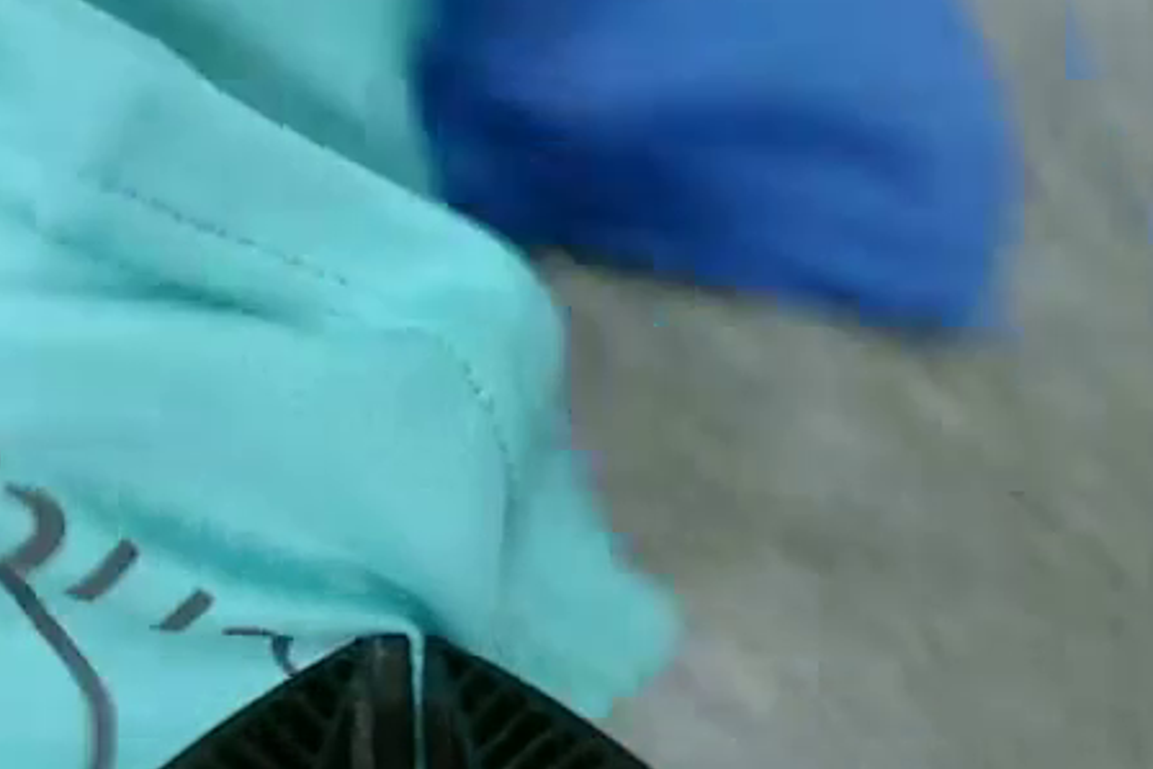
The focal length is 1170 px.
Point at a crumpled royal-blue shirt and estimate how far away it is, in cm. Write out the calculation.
Location: (698, 81)
Edges: (423, 104), (999, 104)
Size in pixels = 999 − 423 = 576 px
Physical size ≈ 9.2 cm
Distance = focal length × physical size / size in pixels = 1170 × 9.2 / 576 = 18.7 cm
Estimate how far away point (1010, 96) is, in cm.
18.9
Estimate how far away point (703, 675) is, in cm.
21.2
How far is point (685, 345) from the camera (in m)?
0.196
